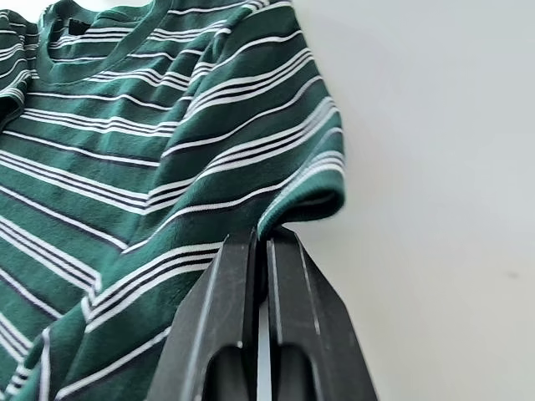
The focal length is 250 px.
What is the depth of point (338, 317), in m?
0.060
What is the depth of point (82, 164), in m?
0.142
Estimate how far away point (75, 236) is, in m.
0.124
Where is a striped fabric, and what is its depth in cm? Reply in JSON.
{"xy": [209, 159], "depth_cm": 11.3}
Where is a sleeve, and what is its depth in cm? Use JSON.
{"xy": [262, 109], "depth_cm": 11.8}
